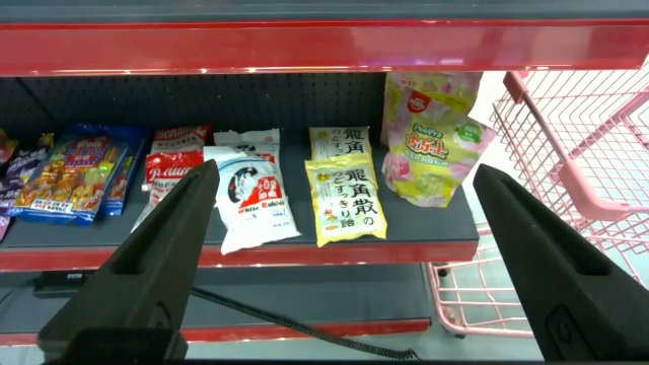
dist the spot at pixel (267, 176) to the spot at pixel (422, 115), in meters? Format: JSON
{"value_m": 0.289}
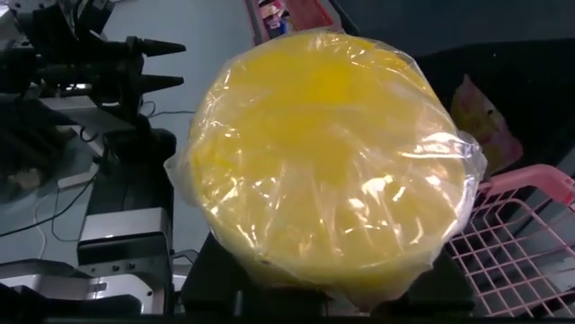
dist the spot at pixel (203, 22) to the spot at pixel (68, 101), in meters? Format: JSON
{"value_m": 2.055}
